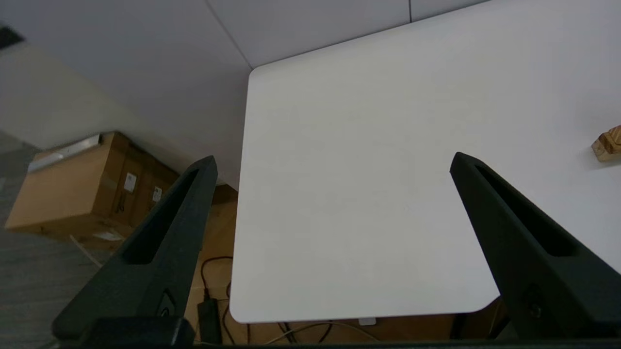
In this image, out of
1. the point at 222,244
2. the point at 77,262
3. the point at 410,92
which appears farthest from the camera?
the point at 77,262

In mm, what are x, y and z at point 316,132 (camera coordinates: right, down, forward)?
(2, -97, 650)

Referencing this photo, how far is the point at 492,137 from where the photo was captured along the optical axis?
527mm

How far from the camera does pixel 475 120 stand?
1.802 feet

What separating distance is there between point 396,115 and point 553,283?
1.842ft

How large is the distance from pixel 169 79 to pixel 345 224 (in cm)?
62.1

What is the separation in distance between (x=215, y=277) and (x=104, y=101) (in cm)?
84.6

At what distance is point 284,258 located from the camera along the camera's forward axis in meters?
0.555

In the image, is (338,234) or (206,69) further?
(206,69)

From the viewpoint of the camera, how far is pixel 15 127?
1.060 meters

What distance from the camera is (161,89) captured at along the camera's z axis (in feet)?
2.808

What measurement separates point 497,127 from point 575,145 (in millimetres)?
111

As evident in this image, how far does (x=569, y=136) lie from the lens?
1.604 ft

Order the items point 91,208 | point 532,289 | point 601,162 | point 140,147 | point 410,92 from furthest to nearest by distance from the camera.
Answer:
1. point 140,147
2. point 91,208
3. point 410,92
4. point 601,162
5. point 532,289

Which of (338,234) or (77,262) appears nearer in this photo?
(338,234)

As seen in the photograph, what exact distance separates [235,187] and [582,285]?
1429 mm

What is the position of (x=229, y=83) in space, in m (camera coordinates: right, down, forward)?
(-0.231, -0.258, 0.844)

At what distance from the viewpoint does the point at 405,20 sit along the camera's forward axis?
0.693 m

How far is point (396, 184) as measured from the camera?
546mm

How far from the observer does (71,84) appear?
2.940 feet

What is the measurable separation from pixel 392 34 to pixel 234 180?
91.8 centimetres

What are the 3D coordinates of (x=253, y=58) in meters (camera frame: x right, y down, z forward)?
(-0.152, -0.298, 0.773)
